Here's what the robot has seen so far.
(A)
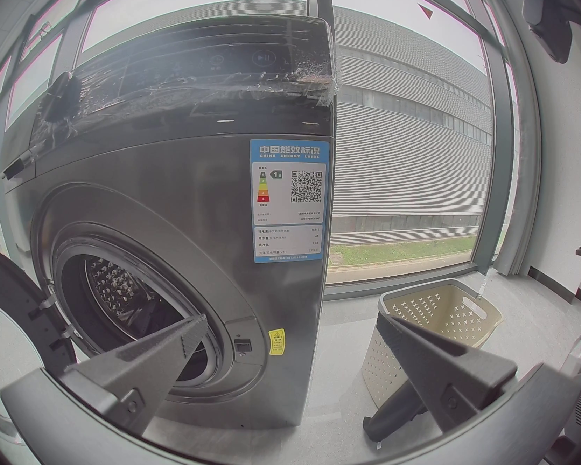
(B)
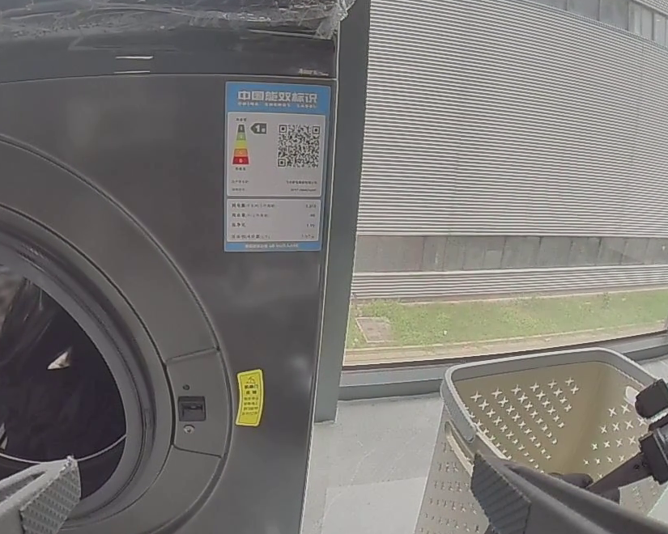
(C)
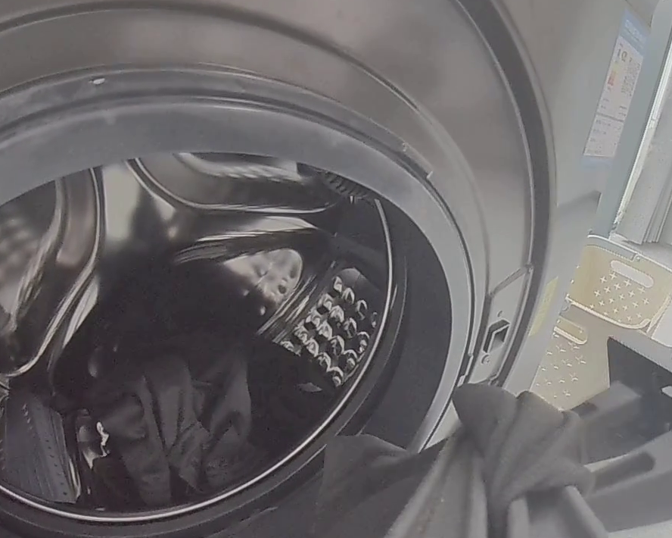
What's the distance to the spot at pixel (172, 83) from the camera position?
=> 10.1 cm
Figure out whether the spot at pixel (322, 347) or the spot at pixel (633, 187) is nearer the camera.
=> the spot at pixel (322, 347)
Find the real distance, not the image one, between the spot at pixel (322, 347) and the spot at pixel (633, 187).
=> 180.1 cm
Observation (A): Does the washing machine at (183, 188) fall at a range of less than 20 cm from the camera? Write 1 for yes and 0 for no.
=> 1
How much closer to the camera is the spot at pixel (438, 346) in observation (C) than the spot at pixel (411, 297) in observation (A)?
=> 26.1 cm
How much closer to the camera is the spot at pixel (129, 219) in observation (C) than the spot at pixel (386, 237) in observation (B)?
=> 61.2 cm
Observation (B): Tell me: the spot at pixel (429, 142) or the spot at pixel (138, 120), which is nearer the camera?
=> the spot at pixel (138, 120)
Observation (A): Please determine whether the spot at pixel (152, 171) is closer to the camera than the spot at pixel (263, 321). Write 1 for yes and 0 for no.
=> 1
